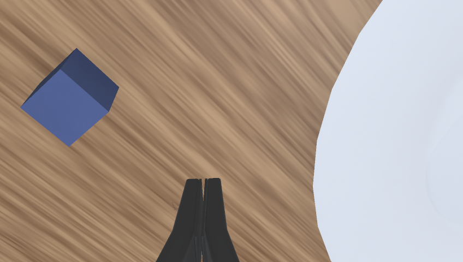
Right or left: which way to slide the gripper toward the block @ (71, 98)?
Pretty sure it's left.
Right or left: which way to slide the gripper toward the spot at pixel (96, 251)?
Pretty sure it's left.
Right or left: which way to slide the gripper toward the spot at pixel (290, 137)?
Pretty sure it's right.
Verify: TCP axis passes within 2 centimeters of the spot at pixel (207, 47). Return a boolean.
false
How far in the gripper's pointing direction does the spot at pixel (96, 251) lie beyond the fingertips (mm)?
Around 38 millimeters to go.
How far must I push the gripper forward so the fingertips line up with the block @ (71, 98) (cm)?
Around 1.6 centimeters forward.
